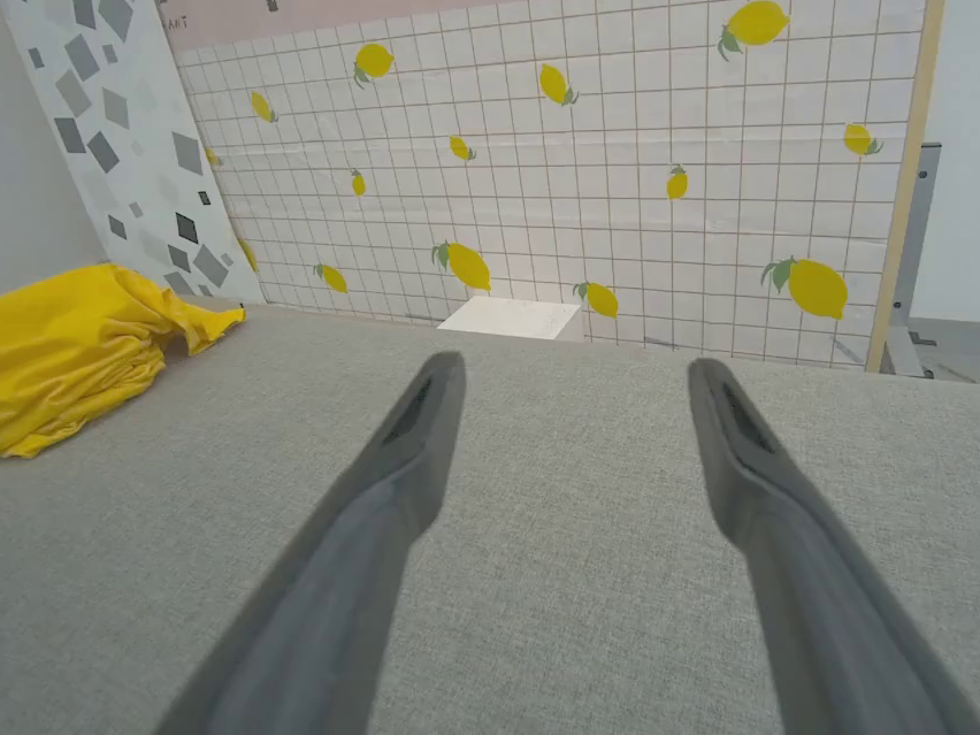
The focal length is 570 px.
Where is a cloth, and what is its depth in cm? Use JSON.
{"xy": [41, 357], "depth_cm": 36.8}
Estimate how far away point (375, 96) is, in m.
0.94
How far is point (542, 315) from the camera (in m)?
0.96
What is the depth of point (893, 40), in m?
0.65
